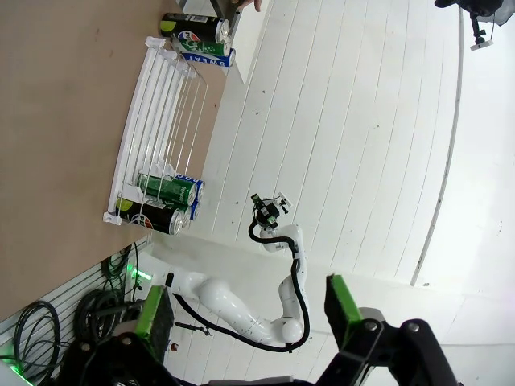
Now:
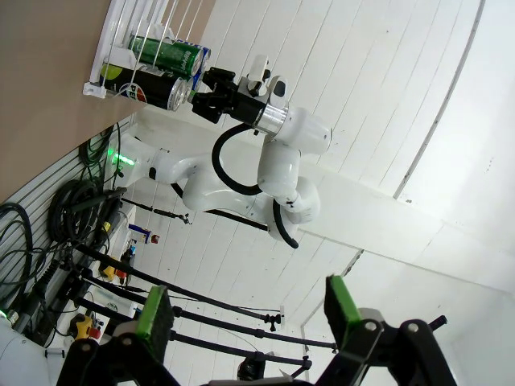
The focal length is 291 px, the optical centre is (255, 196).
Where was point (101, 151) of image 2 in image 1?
[121, 267]
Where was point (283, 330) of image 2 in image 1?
out of view
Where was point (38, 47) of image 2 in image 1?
[67, 186]
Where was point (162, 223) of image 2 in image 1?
[185, 335]
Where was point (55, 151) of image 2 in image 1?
[83, 264]
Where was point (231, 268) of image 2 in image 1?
[257, 375]
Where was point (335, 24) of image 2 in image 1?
[328, 130]
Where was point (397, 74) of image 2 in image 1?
[394, 165]
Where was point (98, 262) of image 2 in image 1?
hidden
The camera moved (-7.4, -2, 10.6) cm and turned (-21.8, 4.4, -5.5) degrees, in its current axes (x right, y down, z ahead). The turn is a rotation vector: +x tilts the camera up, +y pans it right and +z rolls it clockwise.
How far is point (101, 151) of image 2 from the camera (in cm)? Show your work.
Same point in image 1: (121, 267)
Lens distortion: too large to triangulate
Depth by eye ≈ 82.1 cm
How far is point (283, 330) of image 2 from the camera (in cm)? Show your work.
Same point in image 1: out of view, so can't triangulate
Depth by eye ≈ 310.1 cm
